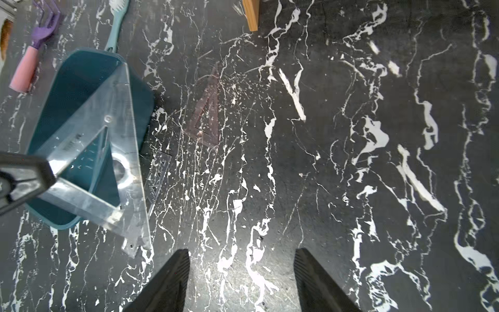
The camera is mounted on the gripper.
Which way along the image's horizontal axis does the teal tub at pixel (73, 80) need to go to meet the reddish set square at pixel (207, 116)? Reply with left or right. right
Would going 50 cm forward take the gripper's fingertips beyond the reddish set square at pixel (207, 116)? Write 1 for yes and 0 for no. 1
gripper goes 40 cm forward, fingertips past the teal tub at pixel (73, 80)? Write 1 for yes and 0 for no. 1
